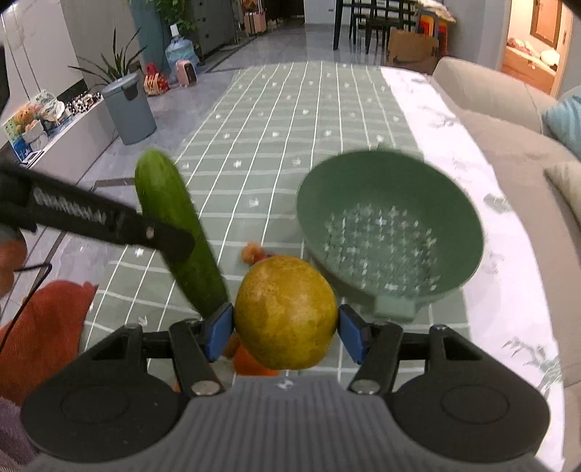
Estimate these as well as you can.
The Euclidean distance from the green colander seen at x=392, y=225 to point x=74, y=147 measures 169 centimeters.
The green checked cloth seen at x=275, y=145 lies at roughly 46 centimeters from the camera.
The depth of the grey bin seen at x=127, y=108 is 120 centimeters.
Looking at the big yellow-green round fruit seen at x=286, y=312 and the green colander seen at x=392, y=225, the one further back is the green colander.
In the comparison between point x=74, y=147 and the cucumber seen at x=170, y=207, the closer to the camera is the cucumber seen at x=170, y=207.
